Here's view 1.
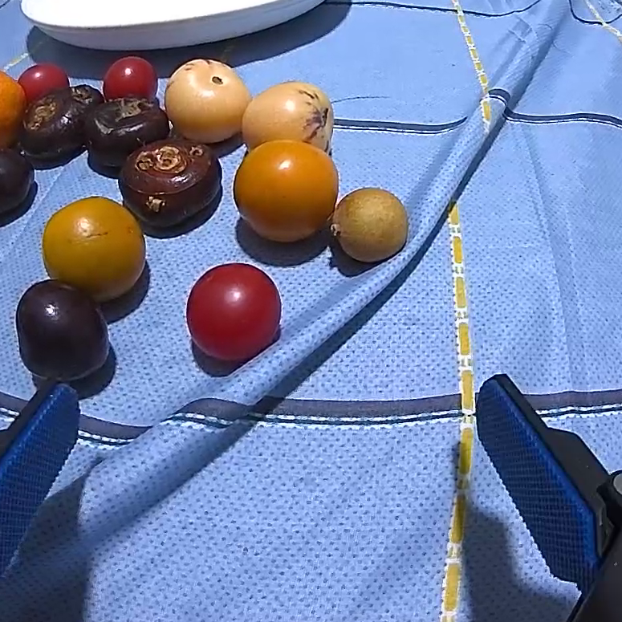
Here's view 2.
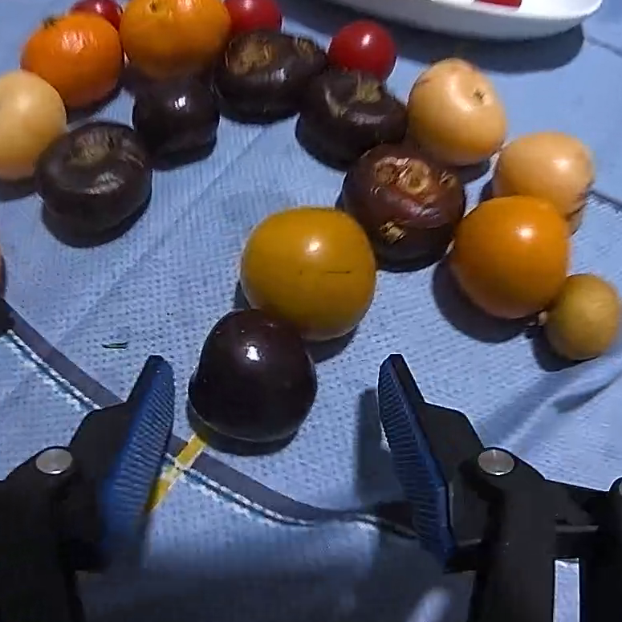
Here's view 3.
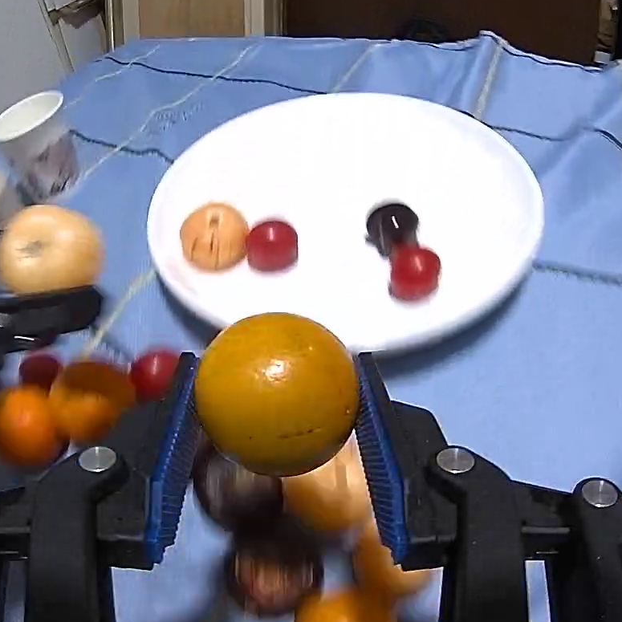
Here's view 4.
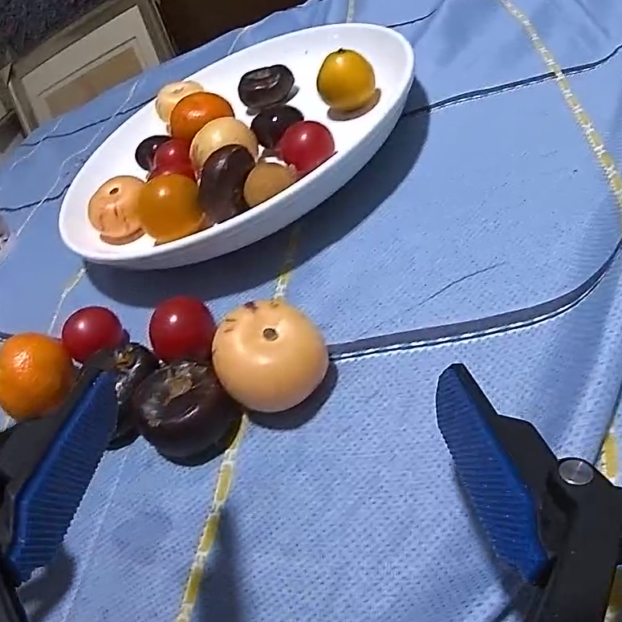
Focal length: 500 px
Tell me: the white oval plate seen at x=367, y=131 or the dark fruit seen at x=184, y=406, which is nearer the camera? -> dark fruit
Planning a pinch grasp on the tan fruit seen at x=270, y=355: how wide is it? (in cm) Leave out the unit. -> 4.2
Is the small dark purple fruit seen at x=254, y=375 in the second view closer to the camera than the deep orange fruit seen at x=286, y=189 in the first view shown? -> yes
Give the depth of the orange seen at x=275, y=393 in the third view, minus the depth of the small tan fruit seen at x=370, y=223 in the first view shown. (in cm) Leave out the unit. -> -6.7
